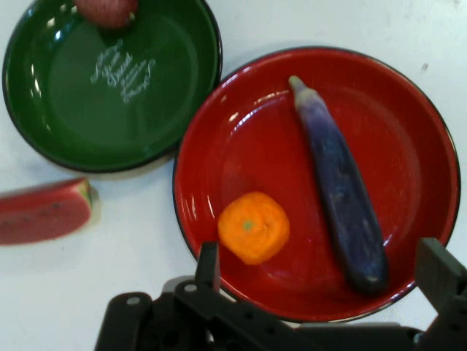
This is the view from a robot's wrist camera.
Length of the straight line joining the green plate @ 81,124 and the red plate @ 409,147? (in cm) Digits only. 32.3
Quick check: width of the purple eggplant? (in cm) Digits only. 4.0
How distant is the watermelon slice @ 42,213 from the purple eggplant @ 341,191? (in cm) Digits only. 25.5
